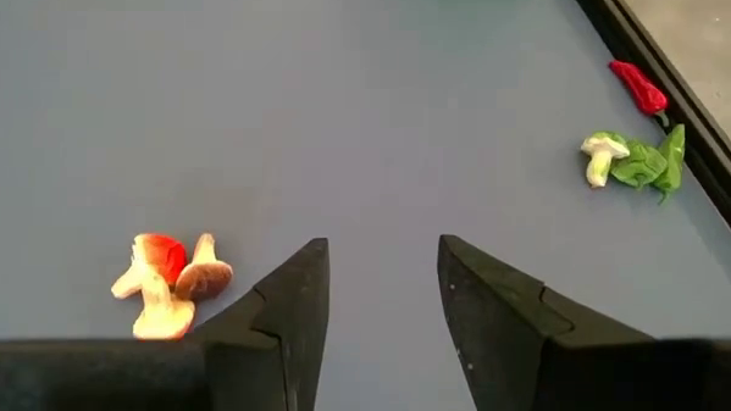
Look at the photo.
Should the operator aim the camera further right or left to frame the red chili at (651,99) in the middle? Right
Suppose the photo fades out column by column, beginning on the right. Is the green pepper at (637,168) gone before the middle of the picture? Yes
Between saying the red chili at (651,99) is on the photo's right and saying it is on the photo's left, which is the mistake, the first or the second? The second
